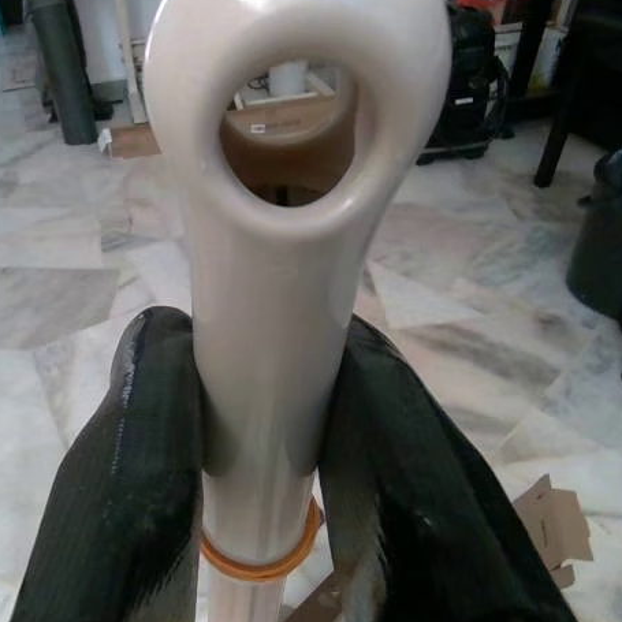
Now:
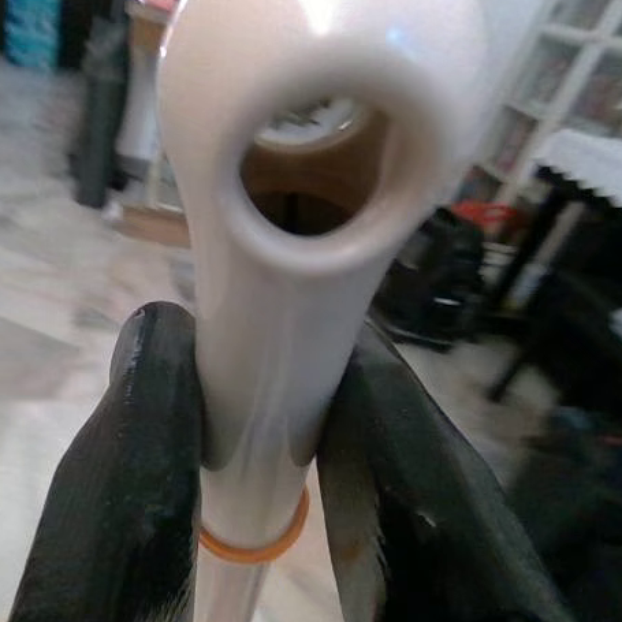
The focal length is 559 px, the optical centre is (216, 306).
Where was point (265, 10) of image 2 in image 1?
moved
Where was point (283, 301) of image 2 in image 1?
moved
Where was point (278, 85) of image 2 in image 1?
moved
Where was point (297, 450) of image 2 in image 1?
on the gripper
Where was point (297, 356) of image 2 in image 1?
moved
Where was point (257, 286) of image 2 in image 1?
moved
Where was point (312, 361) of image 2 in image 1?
moved
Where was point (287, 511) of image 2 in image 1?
on the gripper
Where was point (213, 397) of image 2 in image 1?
on the gripper
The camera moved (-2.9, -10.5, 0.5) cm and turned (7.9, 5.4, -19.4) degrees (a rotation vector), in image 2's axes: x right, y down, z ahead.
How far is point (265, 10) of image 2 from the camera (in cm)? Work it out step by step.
Match in image 1: it moved, so can't triangulate
Depth ≈ 5.8 cm
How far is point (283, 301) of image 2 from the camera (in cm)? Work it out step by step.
Match in image 1: it moved, so can't triangulate
Depth ≈ 6.2 cm
